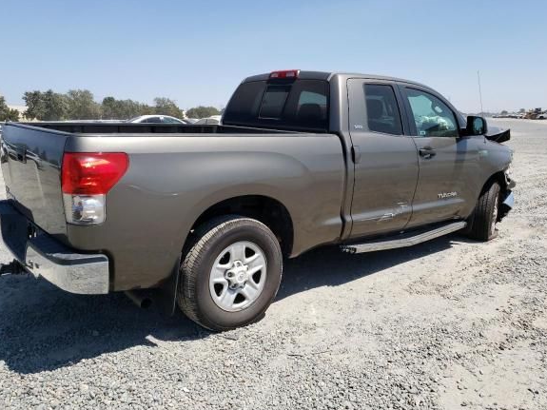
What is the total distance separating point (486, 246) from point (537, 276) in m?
1.10

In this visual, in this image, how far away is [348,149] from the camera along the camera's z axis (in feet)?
13.1

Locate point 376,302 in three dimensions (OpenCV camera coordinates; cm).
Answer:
(89, 85, 401)

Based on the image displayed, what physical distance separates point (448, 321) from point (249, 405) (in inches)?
74.5

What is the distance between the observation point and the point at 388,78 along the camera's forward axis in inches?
184

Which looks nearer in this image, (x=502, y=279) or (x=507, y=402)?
(x=507, y=402)

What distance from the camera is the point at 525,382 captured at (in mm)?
2885

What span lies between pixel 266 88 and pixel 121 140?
98.7 inches

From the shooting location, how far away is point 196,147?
3.04m

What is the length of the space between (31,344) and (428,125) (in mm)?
4155

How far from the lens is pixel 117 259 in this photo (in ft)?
9.31

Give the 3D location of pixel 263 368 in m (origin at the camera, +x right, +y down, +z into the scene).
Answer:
(-0.07, 1.05, 2.97)

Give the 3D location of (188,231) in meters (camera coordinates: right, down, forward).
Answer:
(-0.57, 0.18, 3.09)

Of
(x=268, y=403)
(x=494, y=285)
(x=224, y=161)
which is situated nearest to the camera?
(x=268, y=403)

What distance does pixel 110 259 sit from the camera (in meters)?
2.83

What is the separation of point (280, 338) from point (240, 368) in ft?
1.60

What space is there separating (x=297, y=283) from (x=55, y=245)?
2.28 meters

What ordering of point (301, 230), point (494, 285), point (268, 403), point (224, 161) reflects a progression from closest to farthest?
1. point (268, 403)
2. point (224, 161)
3. point (301, 230)
4. point (494, 285)

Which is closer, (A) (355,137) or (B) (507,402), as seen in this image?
(B) (507,402)

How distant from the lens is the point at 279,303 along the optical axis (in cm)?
396

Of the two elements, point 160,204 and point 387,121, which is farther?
point 387,121

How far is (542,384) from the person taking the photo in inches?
113

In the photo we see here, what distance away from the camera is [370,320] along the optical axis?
3.68 m
